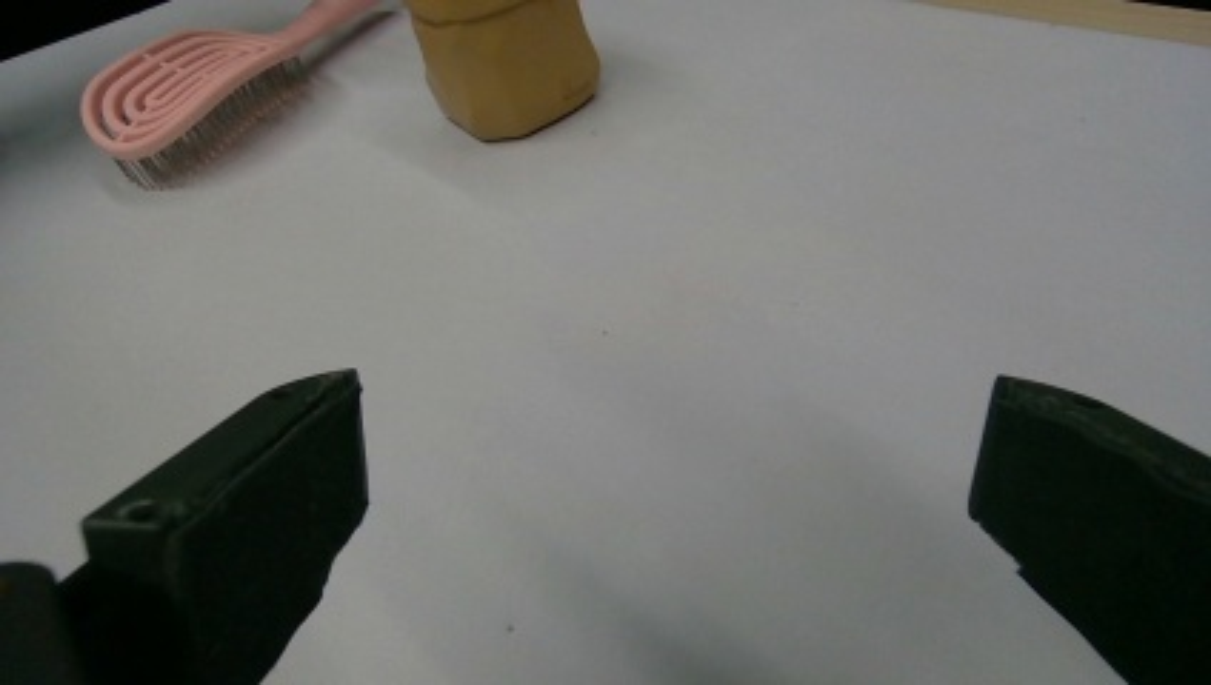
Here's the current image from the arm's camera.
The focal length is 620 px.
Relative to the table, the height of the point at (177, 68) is 3.6 centimeters.
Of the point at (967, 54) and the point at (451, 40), the point at (451, 40) is higher.
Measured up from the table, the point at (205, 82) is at 3.5 centimeters.
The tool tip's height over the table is 6.6 centimeters.
